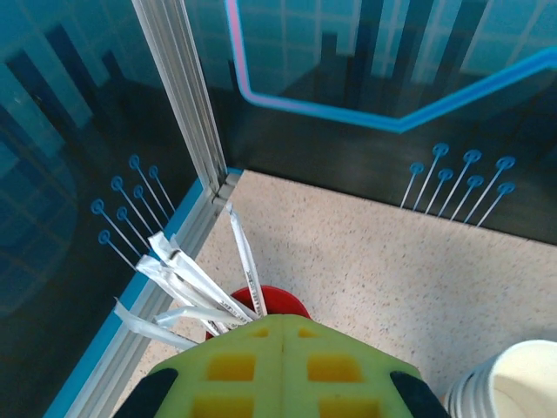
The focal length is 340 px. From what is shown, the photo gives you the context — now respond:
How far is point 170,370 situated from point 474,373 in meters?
0.27

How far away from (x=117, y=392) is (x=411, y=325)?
0.36m

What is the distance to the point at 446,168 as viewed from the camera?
435mm

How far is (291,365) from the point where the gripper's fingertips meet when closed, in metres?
0.03

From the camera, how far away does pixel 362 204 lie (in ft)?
1.73

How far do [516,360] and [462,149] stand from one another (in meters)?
0.25

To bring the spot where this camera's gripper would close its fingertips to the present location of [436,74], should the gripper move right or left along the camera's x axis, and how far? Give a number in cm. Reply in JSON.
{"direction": "right", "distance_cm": 16.3}

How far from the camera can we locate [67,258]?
36.9cm

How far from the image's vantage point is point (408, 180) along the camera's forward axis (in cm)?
47.4

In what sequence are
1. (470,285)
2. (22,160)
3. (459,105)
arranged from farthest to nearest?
(470,285) → (459,105) → (22,160)

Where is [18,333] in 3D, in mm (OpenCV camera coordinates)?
(-260, 124, 335)

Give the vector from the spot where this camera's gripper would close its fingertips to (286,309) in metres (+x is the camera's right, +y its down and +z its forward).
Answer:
(0.007, 0.068, 0.251)

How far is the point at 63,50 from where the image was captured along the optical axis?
1.003ft

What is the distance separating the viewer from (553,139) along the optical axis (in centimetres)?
35.8

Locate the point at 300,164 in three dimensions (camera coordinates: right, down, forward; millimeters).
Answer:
(34, -69, 527)

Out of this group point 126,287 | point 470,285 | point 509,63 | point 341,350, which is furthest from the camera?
point 126,287

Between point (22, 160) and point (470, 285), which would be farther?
point (470, 285)

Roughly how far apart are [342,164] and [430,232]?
0.16m

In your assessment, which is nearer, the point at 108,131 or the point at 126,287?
the point at 108,131

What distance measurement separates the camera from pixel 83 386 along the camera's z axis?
407 mm

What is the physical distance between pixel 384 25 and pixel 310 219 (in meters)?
0.28

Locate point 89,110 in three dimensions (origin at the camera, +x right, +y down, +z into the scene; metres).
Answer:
(-0.195, -0.101, 0.346)

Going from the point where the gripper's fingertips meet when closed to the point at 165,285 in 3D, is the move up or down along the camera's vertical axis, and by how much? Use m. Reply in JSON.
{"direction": "down", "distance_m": 0.028}

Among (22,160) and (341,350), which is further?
(22,160)

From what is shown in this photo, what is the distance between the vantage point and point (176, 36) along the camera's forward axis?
15.98 inches

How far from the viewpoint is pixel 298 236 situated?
0.50 m

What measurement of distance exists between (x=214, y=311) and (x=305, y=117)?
28.2 cm
